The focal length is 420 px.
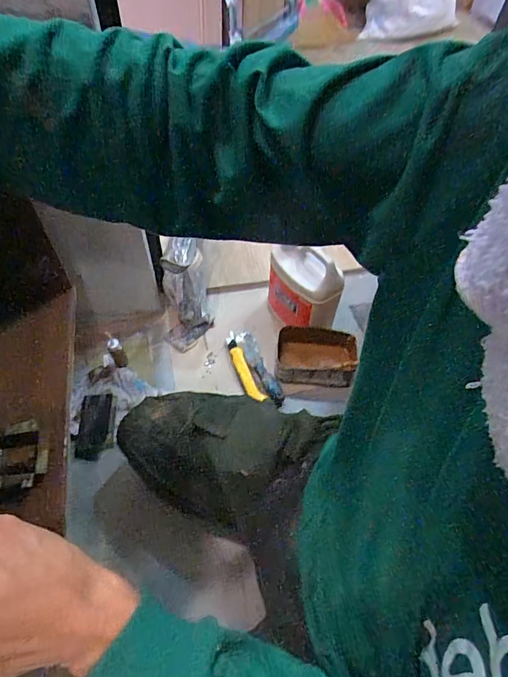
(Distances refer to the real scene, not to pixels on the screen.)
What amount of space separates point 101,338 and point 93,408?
198 millimetres

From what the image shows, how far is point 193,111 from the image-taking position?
293mm

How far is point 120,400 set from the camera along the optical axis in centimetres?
93.1

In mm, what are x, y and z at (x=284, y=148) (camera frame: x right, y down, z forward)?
(22, -138, 307)

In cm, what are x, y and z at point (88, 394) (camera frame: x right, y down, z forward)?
(-36.1, 12.3, 92.8)

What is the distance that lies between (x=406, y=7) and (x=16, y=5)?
224.5cm

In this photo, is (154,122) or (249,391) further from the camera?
(249,391)

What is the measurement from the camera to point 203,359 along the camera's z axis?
3.341 ft

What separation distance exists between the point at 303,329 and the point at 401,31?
2090mm

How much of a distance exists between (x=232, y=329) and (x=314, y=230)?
699 millimetres

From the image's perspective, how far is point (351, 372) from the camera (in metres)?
0.945

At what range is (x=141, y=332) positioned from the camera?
1059 millimetres

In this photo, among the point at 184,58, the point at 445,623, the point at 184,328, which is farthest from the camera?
the point at 184,328

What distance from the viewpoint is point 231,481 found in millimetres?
569

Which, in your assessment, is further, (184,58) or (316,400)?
(316,400)

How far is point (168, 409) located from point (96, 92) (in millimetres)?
481

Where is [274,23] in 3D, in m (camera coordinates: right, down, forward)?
(0.092, -1.392, 1.874)

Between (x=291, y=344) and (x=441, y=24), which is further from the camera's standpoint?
(x=441, y=24)

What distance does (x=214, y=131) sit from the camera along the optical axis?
30.2 centimetres

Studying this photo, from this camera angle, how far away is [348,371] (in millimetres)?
944

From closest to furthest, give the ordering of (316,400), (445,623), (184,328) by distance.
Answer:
(445,623), (316,400), (184,328)

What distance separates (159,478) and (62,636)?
40.2cm

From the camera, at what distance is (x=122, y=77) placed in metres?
0.270
